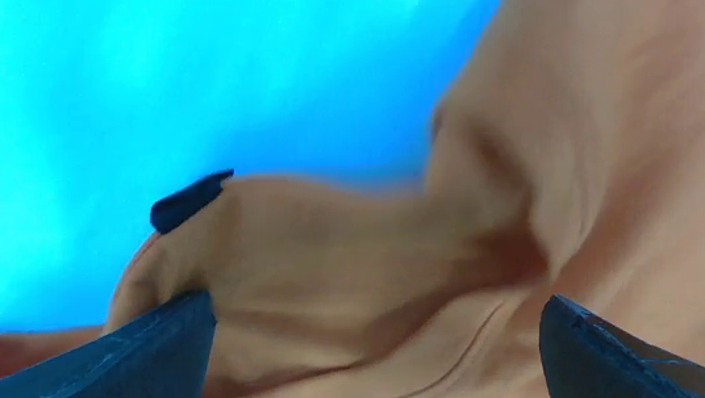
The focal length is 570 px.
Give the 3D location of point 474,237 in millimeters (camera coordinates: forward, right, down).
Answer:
(156, 34, 11)

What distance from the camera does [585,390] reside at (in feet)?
0.36

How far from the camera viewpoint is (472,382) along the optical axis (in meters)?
0.17

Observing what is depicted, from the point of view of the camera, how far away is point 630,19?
0.489 feet

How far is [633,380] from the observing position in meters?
0.09

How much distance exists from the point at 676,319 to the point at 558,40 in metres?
0.10

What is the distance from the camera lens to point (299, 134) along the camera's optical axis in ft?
0.48

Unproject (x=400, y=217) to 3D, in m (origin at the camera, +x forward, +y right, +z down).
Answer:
(0.152, 0.013, 0.005)

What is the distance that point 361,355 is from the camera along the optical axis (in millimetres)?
162

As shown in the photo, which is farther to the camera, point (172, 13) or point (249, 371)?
point (249, 371)

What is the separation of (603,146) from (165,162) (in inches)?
4.56

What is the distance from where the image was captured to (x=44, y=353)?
143mm

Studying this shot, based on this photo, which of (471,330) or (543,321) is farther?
(471,330)

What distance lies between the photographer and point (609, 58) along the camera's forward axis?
0.492 feet

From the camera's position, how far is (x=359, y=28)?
5.57 inches

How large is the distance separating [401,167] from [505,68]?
0.120 feet

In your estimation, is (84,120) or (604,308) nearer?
(84,120)

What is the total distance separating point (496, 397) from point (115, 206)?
12.3 centimetres

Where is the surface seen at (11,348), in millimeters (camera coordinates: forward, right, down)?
(144, -87, 38)

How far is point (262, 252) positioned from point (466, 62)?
72 millimetres
